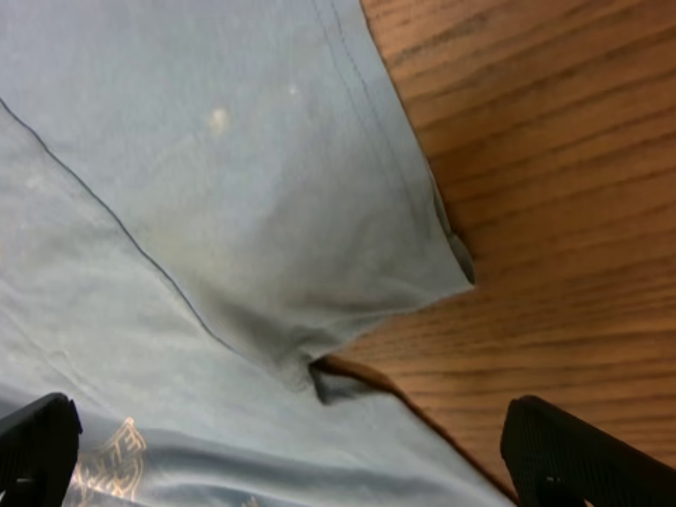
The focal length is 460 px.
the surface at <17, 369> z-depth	23.5cm.
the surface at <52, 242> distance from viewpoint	20.7cm.
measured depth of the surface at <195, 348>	21.2cm.
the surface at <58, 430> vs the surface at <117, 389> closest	The surface at <58, 430>.
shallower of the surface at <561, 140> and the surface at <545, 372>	The surface at <561, 140>.
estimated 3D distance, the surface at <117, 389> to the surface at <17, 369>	6.4cm.
